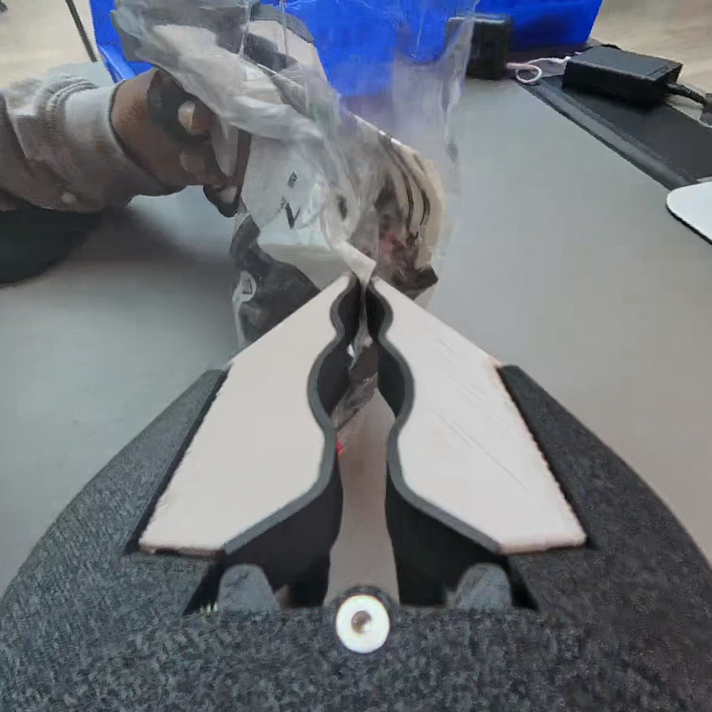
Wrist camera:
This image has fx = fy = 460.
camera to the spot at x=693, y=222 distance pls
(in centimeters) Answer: The spot at x=693, y=222 sits about 33 cm away.
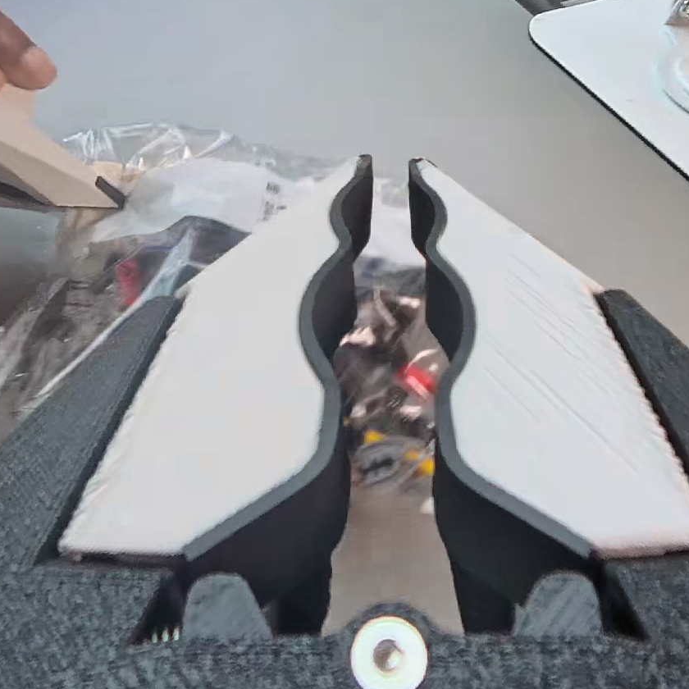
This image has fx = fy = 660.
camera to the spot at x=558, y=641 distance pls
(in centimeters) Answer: The spot at x=558, y=641 sits about 6 cm away.
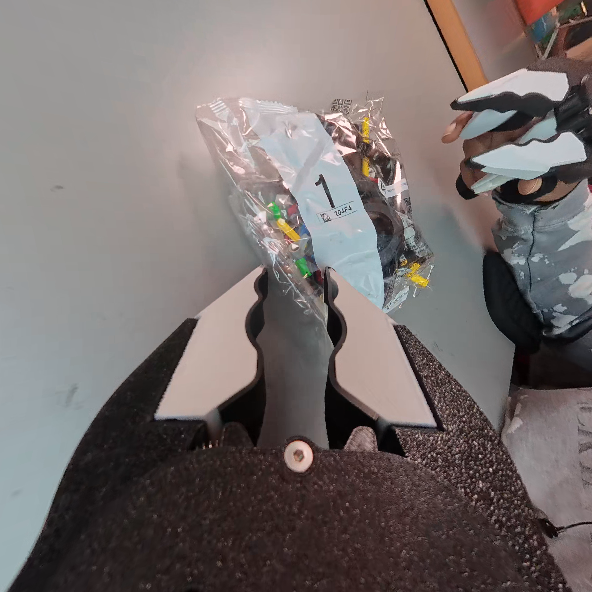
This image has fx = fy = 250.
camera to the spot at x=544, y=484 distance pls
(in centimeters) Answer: The spot at x=544, y=484 sits about 25 cm away.
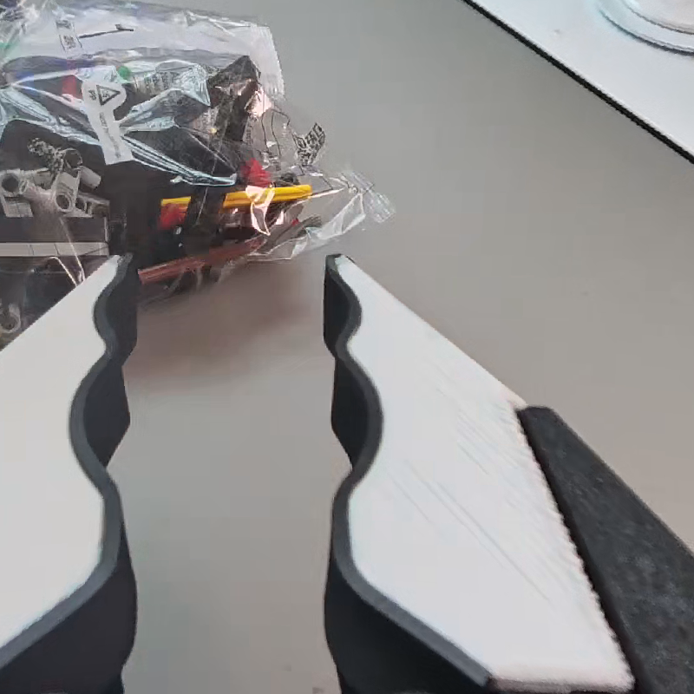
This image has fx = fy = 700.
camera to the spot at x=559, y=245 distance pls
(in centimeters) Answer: The spot at x=559, y=245 sits about 28 cm away.
